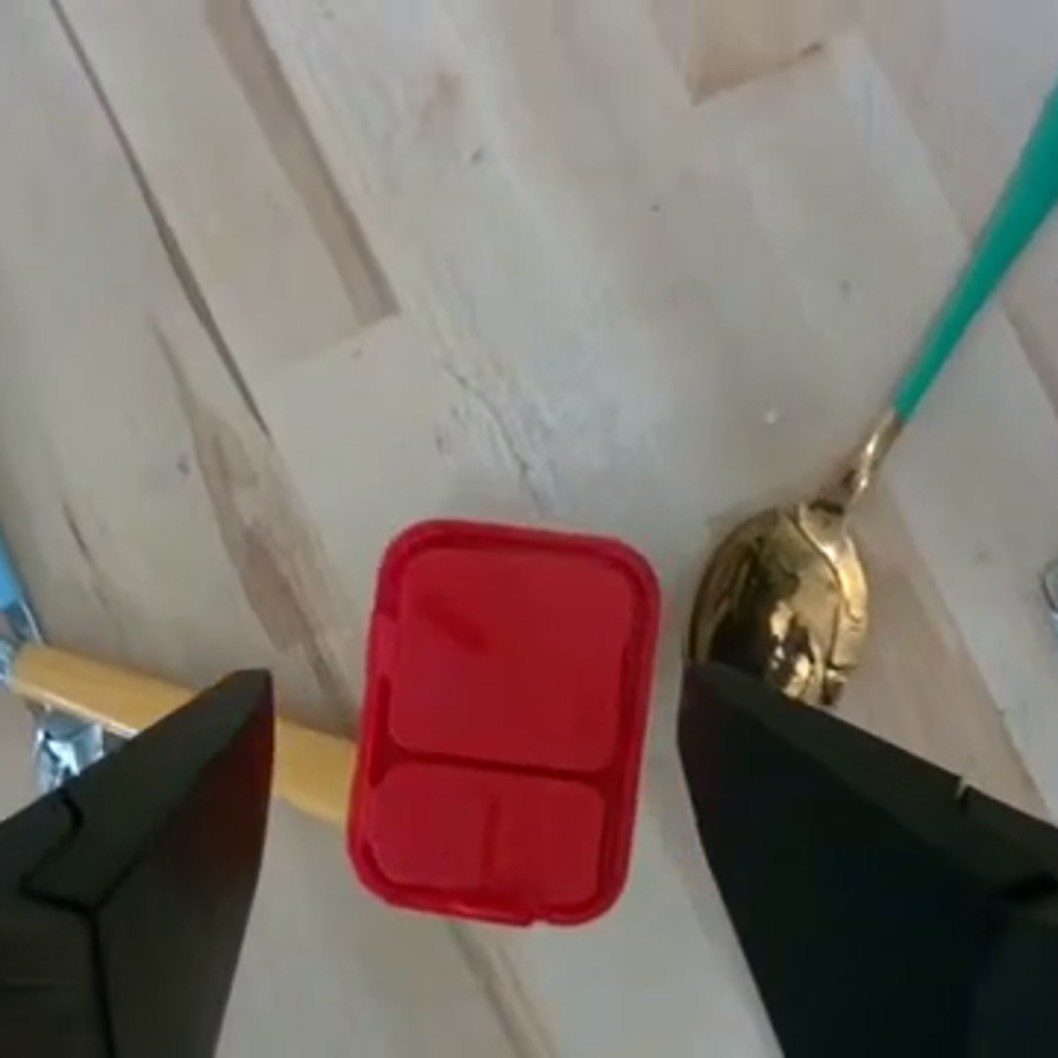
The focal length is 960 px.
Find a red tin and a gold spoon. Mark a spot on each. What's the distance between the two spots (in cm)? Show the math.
Red tin: at (506, 715), depth ≈ 15.7 cm
Gold spoon: at (783, 601), depth ≈ 21.2 cm
Difference in the image plane ≈ 7.0 cm
Depth difference = 21.2 − 15.7 = 5.5 cm
Total distance = √(difference in the image plane² + depth difference²) = √(7.0² + 5.5²) = 8.9 cm
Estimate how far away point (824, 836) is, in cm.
7.7
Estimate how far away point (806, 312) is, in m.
0.232
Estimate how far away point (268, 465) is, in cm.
24.1
